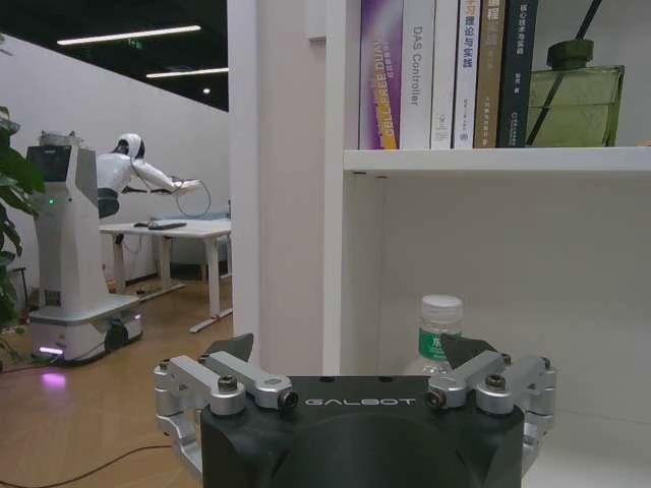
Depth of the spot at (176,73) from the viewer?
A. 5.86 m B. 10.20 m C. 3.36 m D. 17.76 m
A
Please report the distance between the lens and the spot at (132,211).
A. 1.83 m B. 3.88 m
B
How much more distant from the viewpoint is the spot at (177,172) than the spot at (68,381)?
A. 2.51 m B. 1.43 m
A
